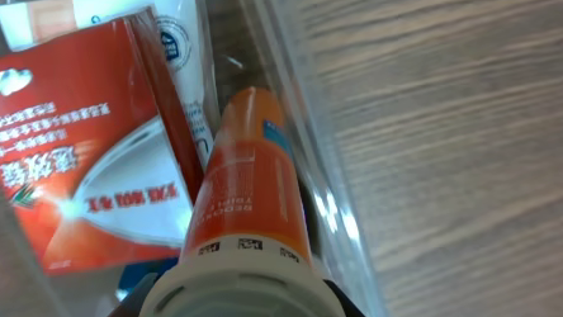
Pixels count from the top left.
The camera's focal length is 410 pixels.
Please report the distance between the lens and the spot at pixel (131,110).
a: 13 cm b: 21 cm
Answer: a
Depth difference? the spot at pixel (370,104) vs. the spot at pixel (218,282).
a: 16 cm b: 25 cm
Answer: a
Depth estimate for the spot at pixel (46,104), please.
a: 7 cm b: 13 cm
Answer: b
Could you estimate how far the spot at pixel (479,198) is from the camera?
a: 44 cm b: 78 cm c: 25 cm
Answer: c
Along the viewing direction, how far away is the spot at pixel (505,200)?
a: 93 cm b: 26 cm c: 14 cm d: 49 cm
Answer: b
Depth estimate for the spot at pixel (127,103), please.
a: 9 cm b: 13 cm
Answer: b
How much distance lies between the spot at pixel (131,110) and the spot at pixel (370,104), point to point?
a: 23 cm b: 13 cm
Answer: b
